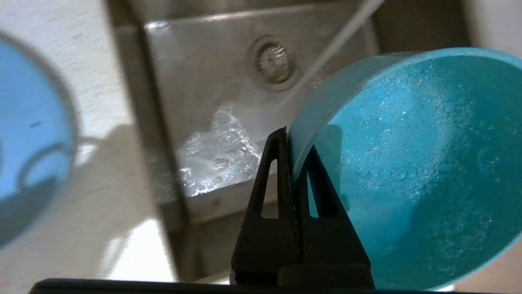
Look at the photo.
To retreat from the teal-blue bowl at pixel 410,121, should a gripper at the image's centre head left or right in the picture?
left

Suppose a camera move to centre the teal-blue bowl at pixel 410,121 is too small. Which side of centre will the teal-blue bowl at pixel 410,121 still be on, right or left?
right

